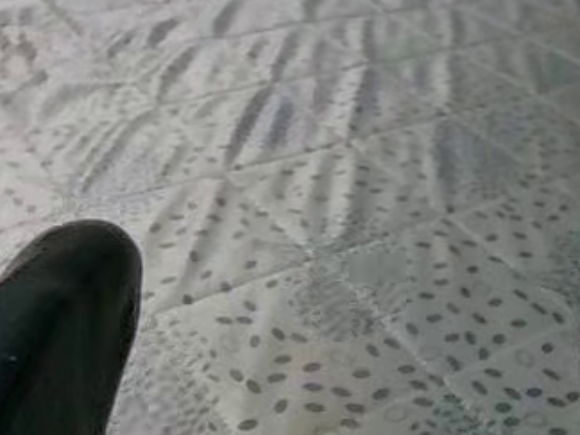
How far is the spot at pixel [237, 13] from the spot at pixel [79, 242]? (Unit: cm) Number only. 63.9
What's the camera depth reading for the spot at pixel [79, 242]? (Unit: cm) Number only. 9.1
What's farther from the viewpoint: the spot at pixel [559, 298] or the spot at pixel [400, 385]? spot at pixel [559, 298]
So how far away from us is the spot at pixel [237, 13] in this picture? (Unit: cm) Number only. 69.8
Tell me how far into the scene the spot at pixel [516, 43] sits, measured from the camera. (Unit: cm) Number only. 69.1
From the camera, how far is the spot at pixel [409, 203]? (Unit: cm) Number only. 46.2
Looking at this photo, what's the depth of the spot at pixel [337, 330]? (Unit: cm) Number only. 36.6
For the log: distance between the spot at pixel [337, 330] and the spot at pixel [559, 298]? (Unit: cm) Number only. 13.1
